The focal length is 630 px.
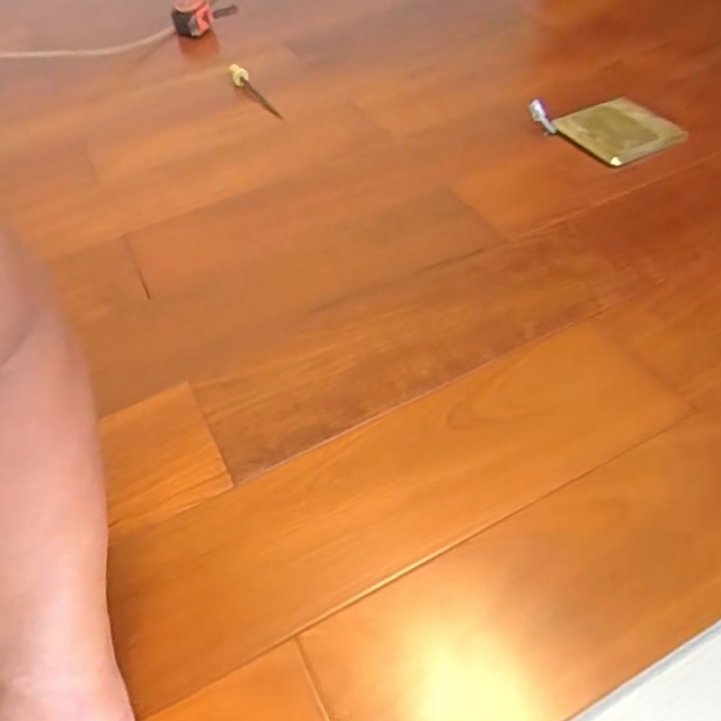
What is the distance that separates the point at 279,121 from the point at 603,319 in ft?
1.737

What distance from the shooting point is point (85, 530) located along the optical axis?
0.320m

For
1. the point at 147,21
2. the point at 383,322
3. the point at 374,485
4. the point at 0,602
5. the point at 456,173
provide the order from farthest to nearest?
the point at 147,21 → the point at 456,173 → the point at 383,322 → the point at 374,485 → the point at 0,602

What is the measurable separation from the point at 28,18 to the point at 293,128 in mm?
737

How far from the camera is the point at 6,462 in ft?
0.941

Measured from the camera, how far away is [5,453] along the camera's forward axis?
0.938ft

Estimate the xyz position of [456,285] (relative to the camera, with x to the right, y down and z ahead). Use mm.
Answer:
(95, -74, 622)

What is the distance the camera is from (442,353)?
0.563 m

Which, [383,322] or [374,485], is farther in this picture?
[383,322]

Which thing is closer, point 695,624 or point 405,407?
point 695,624

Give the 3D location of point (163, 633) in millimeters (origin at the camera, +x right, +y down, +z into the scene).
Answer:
(-132, 182, 422)

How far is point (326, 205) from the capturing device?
723 mm

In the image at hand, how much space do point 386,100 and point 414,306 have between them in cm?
41.7

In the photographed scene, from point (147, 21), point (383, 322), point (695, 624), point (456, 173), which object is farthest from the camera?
point (147, 21)

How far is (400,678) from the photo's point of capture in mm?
390

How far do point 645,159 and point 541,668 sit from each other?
591 mm

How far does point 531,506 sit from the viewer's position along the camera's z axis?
18.11 inches

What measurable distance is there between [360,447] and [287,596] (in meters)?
0.127

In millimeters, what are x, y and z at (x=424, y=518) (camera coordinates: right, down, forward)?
(47, 115, 460)

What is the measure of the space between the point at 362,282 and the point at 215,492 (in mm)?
258

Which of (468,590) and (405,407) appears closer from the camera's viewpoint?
(468,590)

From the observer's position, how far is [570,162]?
0.741m

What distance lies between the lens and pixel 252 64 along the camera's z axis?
1.022 meters
